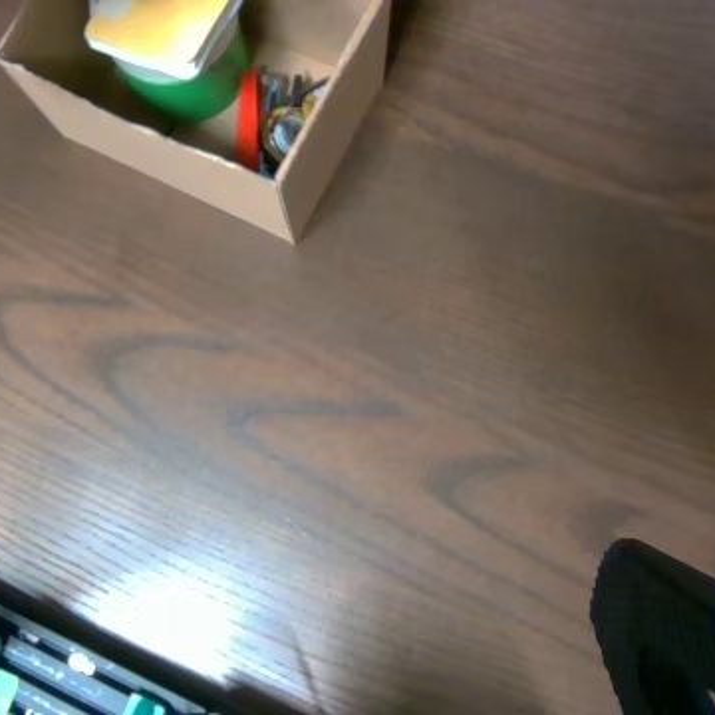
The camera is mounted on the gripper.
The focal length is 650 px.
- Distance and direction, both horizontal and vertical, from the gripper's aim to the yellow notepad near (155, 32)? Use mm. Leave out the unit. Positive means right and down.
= -74, -86
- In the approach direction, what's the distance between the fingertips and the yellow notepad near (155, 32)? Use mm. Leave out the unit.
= 326
